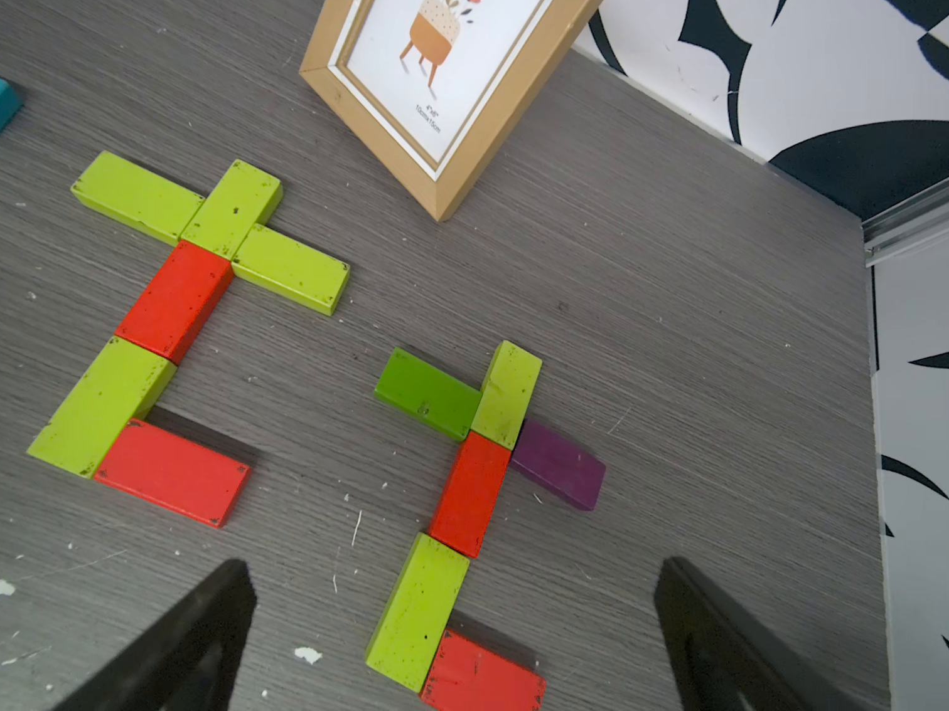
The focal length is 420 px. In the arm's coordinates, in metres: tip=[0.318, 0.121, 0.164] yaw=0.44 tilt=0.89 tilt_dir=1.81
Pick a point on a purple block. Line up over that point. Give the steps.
Purple block: at (549, 458)
Spot straight below the gripper: (399, 550)
Offset right in the picture ≈ 0.086 m
Offset up in the picture ≈ 0.047 m
Picture right, in the arm's axes = (cos(yaw), sin(yaw)) = (cos(0.44), sin(0.44)) = (0.905, 0.426)
Picture up, in the arm's axes = (-sin(yaw), cos(yaw)) = (-0.426, 0.905)
Move = offset right · picture right + offset up · picture up = 0.086 · (0.905, 0.426) + 0.047 · (-0.426, 0.905) = (0.058, 0.079) m
Target = tip + move = (0.318, 0.121) + (0.058, 0.079) = (0.376, 0.200) m
Distance to move = √(0.058² + 0.079²) = 0.098 m
Lined up to begin with (within 0.02 m)? 0.098 ≥ 0.02, so no
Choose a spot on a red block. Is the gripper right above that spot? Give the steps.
Red block: at (155, 466)
Spot straight below the gripper: (399, 550)
Offset right in the picture ≈ -0.120 m
Offset up in the picture ≈ 0.033 m
Picture right, in the arm's axes = (cos(yaw), sin(yaw)) = (cos(0.44), sin(0.44)) = (0.905, 0.426)
Picture up, in the arm's axes = (-sin(yaw), cos(yaw)) = (-0.426, 0.905)
Move = offset right · picture right + offset up · picture up = -0.120 · (0.905, 0.426) + 0.033 · (-0.426, 0.905) = (-0.123, -0.021) m
Target = tip + move = (0.318, 0.121) + (-0.123, -0.021) = (0.195, 0.100) m
Distance to move = √((-0.123)² + (-0.021)²) = 0.125 m
Lined up (within 0.02 m)? 0.125 ≥ 0.02, so no
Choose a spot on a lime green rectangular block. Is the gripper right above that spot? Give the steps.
Lime green rectangular block: at (127, 192)
Spot straight below the gripper: (399, 550)
Offset right in the picture ≈ -0.169 m
Offset up in the picture ≈ 0.172 m
Picture right, in the arm's axes = (cos(yaw), sin(yaw)) = (cos(0.44), sin(0.44)) = (0.905, 0.426)
Picture up, in the arm's axes = (-sin(yaw), cos(yaw)) = (-0.426, 0.905)
Move = offset right · picture right + offset up · picture up = -0.169 · (0.905, 0.426) + 0.172 · (-0.426, 0.905) = (-0.226, 0.084) m
Target = tip + move = (0.318, 0.121) + (-0.226, 0.084) = (0.092, 0.205) m
Distance to move = √((-0.226)² + 0.084²) = 0.241 m
Lined up (within 0.02 m)? 0.241 ≥ 0.02, so no
